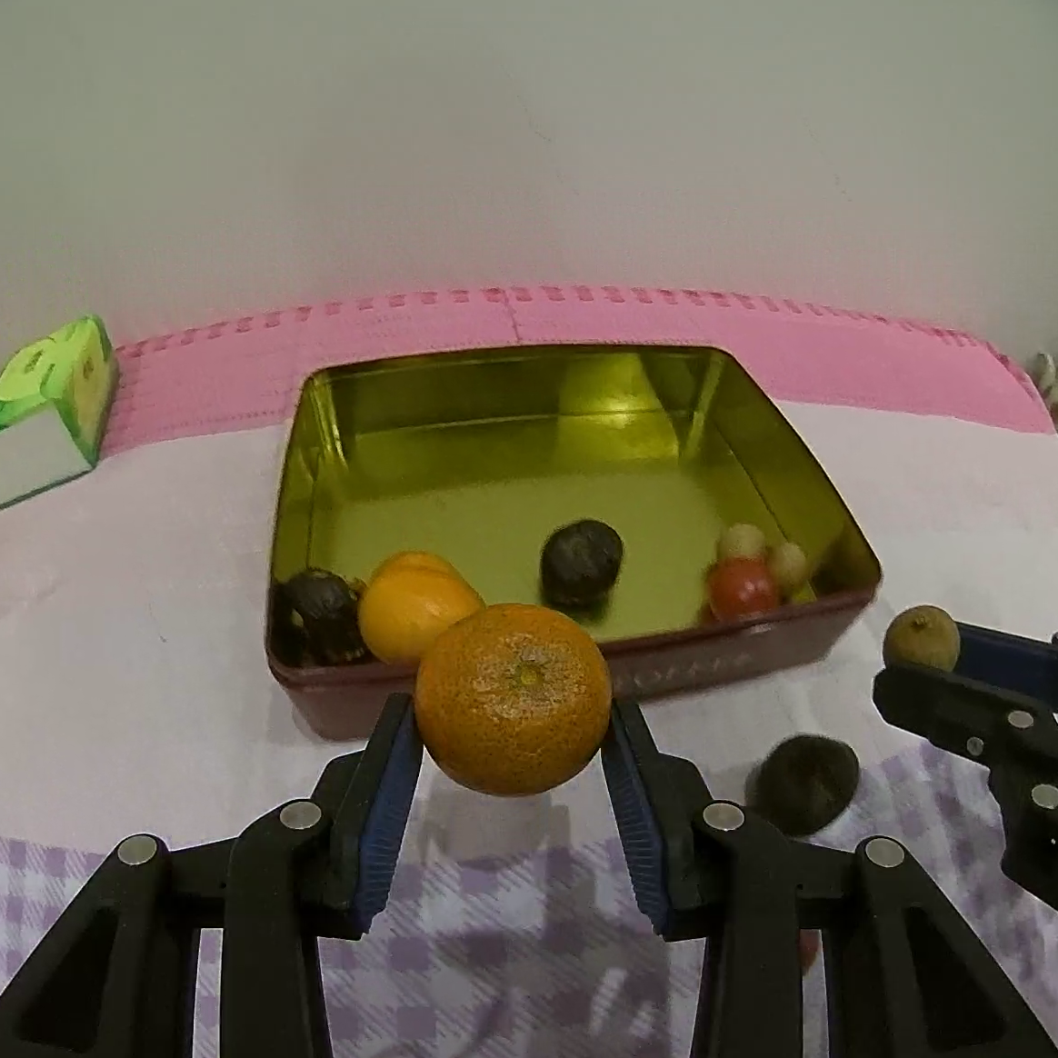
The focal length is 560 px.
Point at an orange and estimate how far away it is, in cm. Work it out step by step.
Position in the image: (514, 688)
Edge pixels: (414, 699), (610, 699)
Size in pixels = 610 − 414 = 196 px
Actual size ≈ 4.0 cm
Depth = focal length × actual size / size in pixels = 560 × 4.0 / 196 = 11.4 cm
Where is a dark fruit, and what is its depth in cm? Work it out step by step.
Position in the image: (584, 553)
Edge pixels: (581, 520), (581, 610)
Size in pixels = 610 − 520 = 90 px
Actual size ≈ 3.8 cm
Depth = focal length × actual size / size in pixels = 560 × 3.8 / 90 = 23.6 cm
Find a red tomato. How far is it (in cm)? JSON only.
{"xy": [741, 585], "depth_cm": 21.9}
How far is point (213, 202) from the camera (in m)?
0.324
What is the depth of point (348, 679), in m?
0.165
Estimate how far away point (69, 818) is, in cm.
16.3
